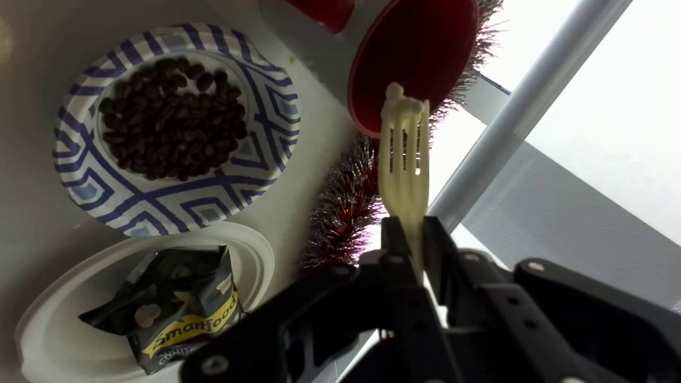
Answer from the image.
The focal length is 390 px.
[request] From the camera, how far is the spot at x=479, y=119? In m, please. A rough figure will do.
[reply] ~0.52 meters.
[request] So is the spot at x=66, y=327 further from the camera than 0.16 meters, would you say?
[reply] Yep.
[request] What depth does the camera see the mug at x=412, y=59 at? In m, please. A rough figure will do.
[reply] ~0.24 meters.
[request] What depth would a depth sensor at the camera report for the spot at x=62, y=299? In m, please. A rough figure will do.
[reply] ~0.29 meters.
